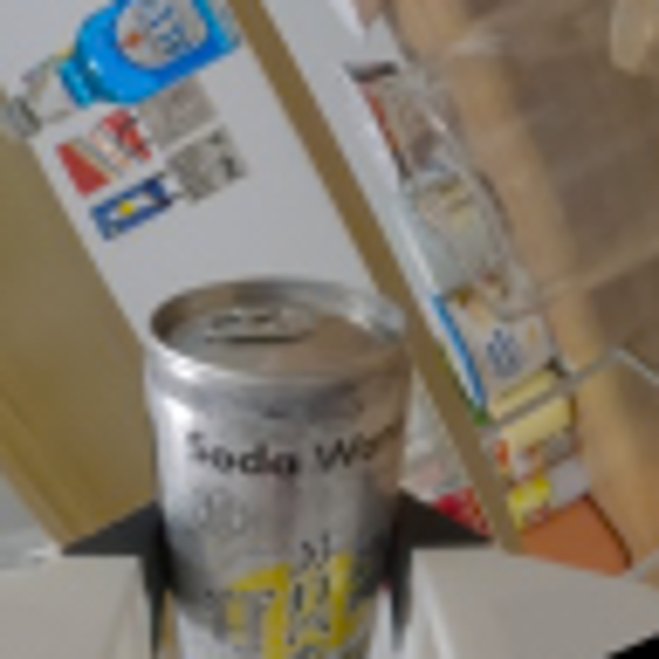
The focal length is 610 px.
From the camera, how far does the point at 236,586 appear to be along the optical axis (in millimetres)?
110

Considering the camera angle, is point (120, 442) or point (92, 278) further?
point (92, 278)

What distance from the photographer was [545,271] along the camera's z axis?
10.9cm

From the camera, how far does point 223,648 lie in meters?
0.117

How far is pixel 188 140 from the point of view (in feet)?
6.257

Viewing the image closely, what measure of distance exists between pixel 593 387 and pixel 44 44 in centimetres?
201.0

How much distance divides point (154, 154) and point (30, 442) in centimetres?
185.5

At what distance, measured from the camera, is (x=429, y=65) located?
0.111m

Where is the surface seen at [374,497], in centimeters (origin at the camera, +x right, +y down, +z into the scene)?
(0.9, 3.2, 11.1)

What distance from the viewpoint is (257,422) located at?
96 millimetres

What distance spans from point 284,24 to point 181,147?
55.0cm

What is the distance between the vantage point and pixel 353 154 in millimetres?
1973

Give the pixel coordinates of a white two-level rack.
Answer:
(353,126)

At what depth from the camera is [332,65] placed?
73.29 inches

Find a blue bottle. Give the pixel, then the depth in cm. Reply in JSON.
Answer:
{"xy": [147, 30], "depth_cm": 17.8}

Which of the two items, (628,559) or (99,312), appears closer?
(99,312)

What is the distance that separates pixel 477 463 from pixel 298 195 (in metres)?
1.853

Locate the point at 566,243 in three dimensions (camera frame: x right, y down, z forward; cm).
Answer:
(4.5, -1.4, 10.6)

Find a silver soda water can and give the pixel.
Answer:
(284, 483)

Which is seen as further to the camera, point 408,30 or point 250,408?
point 408,30
